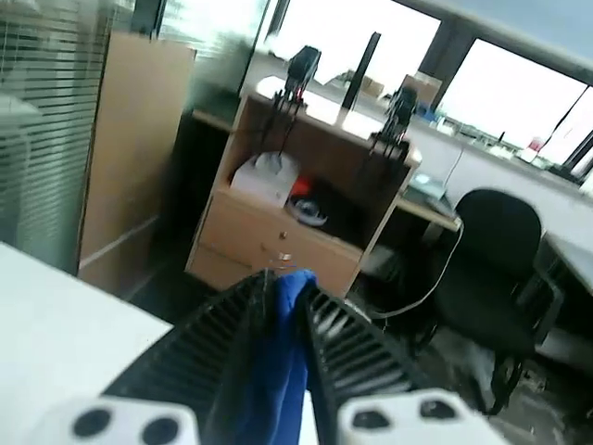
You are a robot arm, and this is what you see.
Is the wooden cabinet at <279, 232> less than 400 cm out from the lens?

yes

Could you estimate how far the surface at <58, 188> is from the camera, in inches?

53.7 in

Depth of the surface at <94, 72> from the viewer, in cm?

131.5 cm

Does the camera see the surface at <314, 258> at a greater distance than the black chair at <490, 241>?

no

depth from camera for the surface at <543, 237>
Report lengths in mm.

2091 mm

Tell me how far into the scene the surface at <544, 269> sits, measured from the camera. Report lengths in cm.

201.7 cm

